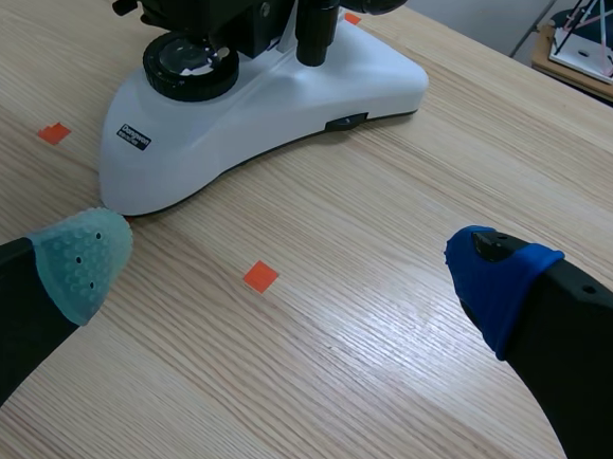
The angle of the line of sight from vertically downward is 31 deg.
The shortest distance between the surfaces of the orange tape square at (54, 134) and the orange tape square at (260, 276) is 19.4 centimeters.
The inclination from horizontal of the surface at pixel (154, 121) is 26 deg.
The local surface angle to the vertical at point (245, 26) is 9 deg.
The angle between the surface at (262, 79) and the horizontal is 29 deg.
